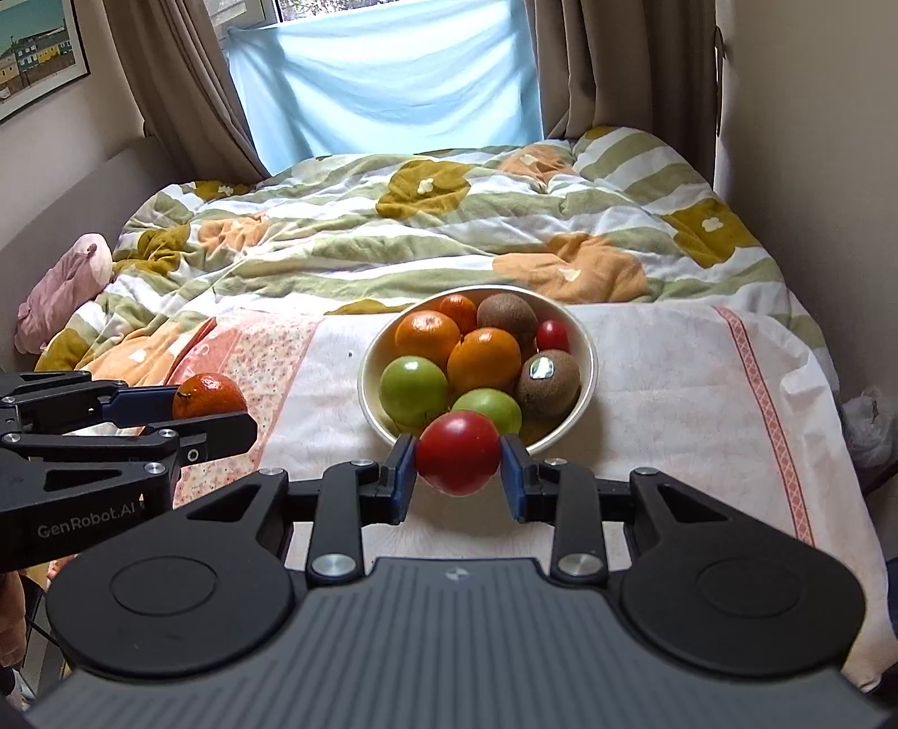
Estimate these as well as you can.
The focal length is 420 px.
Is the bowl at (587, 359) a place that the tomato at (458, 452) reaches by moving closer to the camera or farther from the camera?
farther
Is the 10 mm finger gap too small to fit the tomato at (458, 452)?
Yes.
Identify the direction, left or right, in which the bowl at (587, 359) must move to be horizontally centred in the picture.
left
